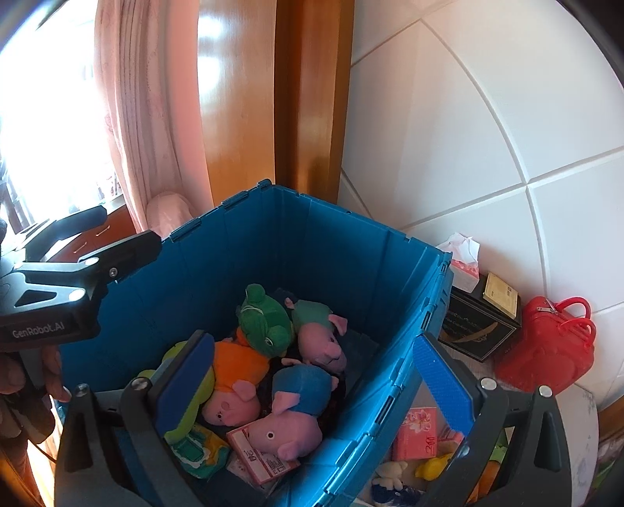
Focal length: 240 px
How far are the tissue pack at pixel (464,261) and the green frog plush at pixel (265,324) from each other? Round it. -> 41 cm
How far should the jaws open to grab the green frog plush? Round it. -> 12 cm
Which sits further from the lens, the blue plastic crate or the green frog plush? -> the blue plastic crate
